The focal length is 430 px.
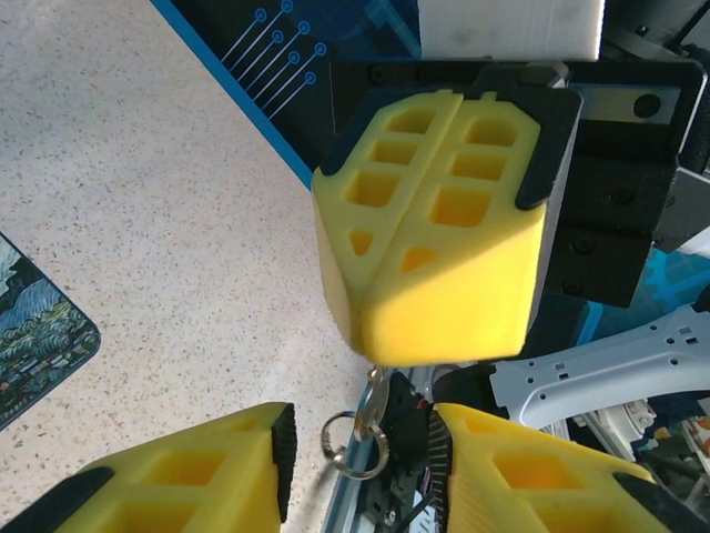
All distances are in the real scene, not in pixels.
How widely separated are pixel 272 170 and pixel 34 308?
0.420 m

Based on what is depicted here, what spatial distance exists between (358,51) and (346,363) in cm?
43.4

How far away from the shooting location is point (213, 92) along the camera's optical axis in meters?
0.593

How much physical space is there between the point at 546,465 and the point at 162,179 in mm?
455

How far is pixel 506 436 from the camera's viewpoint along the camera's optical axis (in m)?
0.073

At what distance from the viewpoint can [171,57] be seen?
0.561m

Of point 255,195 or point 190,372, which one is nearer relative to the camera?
point 190,372

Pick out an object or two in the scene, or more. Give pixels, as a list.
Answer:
- small silver key (378, 402)

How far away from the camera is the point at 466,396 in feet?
1.415

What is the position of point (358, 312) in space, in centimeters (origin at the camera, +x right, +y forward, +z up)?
(0.1, 7.4, -0.8)

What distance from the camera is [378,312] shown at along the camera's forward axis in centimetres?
7.3

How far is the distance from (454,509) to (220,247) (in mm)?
417

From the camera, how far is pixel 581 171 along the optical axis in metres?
0.121

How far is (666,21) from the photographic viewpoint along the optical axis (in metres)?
0.156

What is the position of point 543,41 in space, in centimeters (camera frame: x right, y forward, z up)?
(5.4, 12.3, 6.4)

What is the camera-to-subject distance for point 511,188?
0.082 metres

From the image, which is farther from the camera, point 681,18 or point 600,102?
point 681,18

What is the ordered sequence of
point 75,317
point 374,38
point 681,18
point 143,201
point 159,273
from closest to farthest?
point 681,18 < point 75,317 < point 159,273 < point 143,201 < point 374,38
